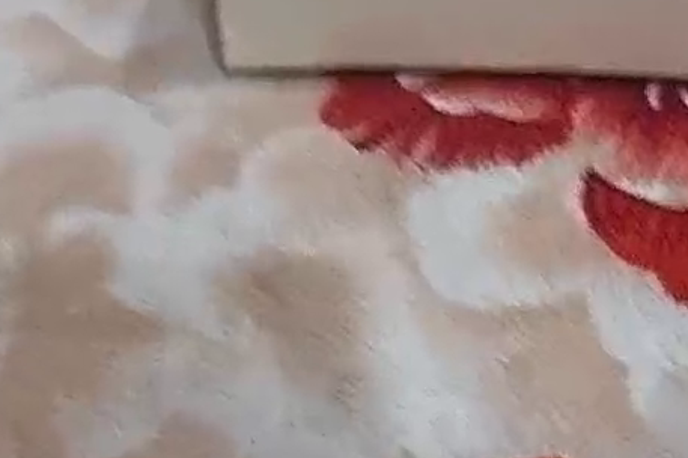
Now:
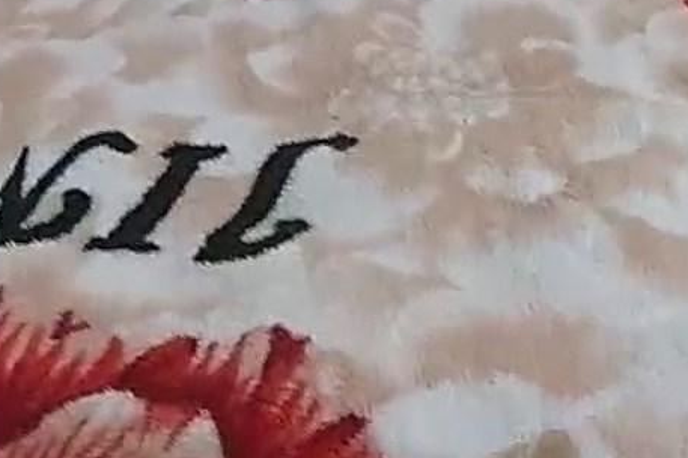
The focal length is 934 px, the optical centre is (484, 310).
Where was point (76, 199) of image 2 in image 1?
out of view
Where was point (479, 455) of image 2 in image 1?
out of view
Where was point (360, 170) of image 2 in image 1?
out of view
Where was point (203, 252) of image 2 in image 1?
out of view
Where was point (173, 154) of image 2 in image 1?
out of view
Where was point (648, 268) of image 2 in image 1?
out of view
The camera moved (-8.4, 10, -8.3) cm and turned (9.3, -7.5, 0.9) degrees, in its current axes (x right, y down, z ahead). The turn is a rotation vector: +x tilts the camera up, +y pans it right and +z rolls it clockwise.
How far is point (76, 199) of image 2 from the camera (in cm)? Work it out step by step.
Match in image 1: out of view, so can't triangulate
Estimated depth ≈ 23.2 cm
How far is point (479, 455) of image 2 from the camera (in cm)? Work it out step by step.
Match in image 1: out of view, so can't triangulate
Estimated depth ≈ 17.1 cm
